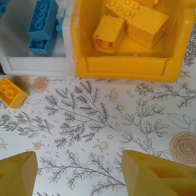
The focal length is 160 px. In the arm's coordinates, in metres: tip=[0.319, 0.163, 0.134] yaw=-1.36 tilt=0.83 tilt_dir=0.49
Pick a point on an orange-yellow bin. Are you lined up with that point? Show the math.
Orange-yellow bin: pixel (125, 65)
Where the gripper would land if lowered straight down: (106, 157)
Gap right in the picture ≈ 0.036 m
Gap up in the picture ≈ 0.101 m
Picture right, in the arm's axes = (cos(yaw), sin(yaw)) = (cos(-1.36), sin(-1.36)) = (0.209, -0.978)
Picture up, in the arm's axes = (-sin(yaw), cos(yaw)) = (0.978, 0.209)
Move = gap right × picture right + gap up × picture up = 0.036 × (0.209, -0.978) + 0.101 × (0.978, 0.209) = (0.106, -0.014) m
New position = tip + move = (0.319, 0.163) + (0.106, -0.014) = (0.425, 0.149) m
Distance to move = √(0.106² + (-0.014)²) = 0.107 m
Lined up (within 0.02 m)? 0.107 ≥ 0.02, so no
